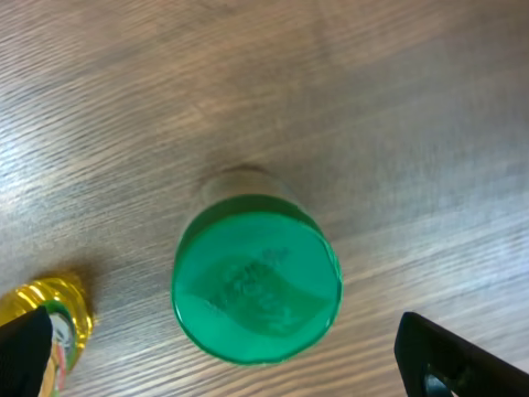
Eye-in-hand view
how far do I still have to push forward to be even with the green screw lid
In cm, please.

approximately 3.7 cm

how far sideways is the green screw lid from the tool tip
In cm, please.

1.3 cm to the right

